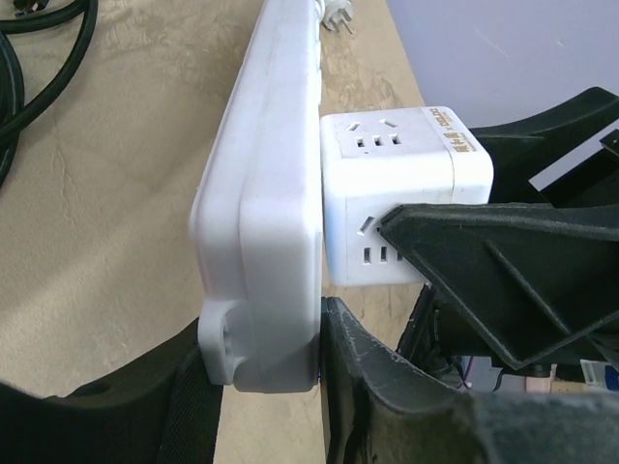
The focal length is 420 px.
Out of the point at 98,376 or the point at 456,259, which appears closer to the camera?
the point at 456,259

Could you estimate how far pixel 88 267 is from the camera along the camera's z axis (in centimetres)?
21.2

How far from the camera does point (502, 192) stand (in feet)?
0.71

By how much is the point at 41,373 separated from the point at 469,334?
0.42m

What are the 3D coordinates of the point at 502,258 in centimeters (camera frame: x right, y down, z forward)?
(6.7, 0.9, 14.5)

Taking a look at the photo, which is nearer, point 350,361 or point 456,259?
point 350,361

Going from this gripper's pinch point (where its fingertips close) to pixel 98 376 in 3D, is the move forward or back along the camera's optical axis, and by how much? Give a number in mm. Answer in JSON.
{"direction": "forward", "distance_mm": 61}

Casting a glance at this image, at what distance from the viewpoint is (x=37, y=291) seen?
19.3 cm

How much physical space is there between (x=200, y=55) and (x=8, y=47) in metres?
0.13

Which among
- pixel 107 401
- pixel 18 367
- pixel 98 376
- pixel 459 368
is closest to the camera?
pixel 107 401

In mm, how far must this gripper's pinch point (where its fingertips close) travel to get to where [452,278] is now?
63

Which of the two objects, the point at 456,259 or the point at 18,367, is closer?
the point at 456,259

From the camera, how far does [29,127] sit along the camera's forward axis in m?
0.20

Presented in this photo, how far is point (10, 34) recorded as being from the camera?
0.20 meters

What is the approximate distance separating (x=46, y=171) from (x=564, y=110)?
0.838 feet

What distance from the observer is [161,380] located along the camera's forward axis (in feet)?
0.26

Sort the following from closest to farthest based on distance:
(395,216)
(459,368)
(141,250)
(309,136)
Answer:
(309,136) → (395,216) → (141,250) → (459,368)

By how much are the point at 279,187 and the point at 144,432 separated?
5.8 cm

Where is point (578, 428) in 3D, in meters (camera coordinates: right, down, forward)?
(0.021, 0.015, 0.032)

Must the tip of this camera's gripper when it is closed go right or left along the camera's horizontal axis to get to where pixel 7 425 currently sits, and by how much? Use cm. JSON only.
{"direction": "left", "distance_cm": 1.7}

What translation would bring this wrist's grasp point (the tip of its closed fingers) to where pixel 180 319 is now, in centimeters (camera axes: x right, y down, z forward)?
(-6.8, 2.8, 10.3)

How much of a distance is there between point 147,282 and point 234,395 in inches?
3.89

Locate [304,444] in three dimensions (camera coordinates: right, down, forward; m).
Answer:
(-0.004, 0.164, 0.319)

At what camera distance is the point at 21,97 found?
188 millimetres

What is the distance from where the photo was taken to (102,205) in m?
0.22

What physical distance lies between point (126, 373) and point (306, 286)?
4.4cm

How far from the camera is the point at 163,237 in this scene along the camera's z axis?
9.80 inches
